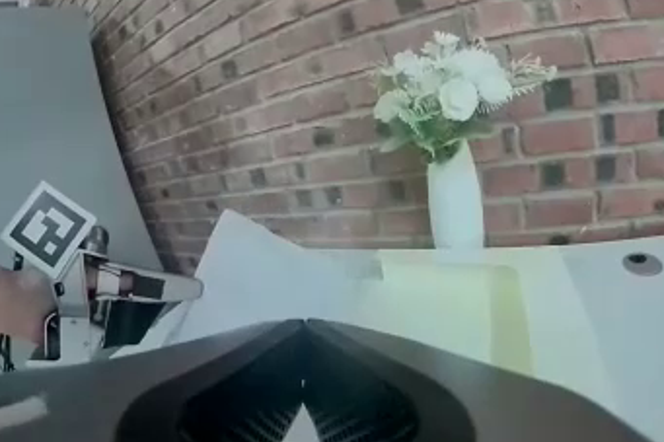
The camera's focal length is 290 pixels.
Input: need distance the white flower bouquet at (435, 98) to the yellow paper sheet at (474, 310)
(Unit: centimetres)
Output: about 25.7 centimeters
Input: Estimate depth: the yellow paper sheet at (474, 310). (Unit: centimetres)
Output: about 31.9 centimeters
